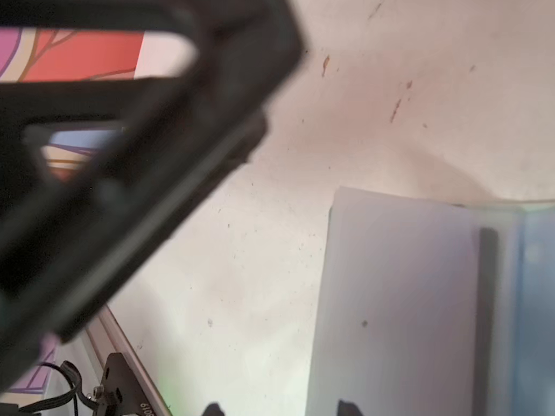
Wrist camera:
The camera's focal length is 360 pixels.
The surface at (430, 35) is at a depth of 156 millimetres.
Measured from the camera, the surface at (516, 201) is 121 millimetres away.
The surface at (224, 332) appears at a camera distance of 227 millimetres.
The range from the camera to the surface at (269, 255) is 207 millimetres.
The distance separating the surface at (269, 255) and the surface at (421, 176) is roughly 95 millimetres.
